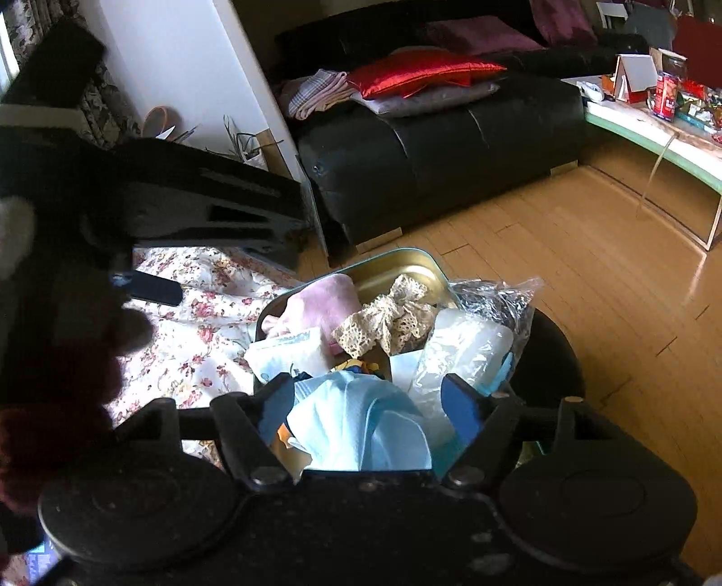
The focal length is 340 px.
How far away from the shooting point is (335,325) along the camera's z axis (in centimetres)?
29.3

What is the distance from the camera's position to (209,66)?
2.629 ft

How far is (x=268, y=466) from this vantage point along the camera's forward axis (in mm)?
63

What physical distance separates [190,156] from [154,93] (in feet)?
3.78

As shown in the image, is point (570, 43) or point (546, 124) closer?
point (546, 124)

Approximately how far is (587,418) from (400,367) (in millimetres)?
186

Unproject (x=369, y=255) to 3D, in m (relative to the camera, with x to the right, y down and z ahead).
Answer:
(0.004, -0.125, 1.012)

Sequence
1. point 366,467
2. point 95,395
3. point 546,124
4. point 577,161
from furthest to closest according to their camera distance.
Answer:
point 577,161 → point 546,124 → point 366,467 → point 95,395

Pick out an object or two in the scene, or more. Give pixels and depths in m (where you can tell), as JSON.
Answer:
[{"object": "pale blue face mask", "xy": [361, 424], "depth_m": 0.162}, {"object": "clear plastic bag", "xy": [474, 342]}]

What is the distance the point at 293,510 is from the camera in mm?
51

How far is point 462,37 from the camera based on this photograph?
1.45 metres

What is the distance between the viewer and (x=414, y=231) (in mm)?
1027

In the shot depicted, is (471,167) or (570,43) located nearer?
(471,167)

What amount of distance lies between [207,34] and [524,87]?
1.01m

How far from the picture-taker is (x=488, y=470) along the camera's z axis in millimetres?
61

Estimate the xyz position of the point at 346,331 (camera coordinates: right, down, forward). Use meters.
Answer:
(-0.018, 0.029, 0.283)

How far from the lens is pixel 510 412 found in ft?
0.29

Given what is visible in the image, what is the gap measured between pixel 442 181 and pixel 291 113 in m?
0.58
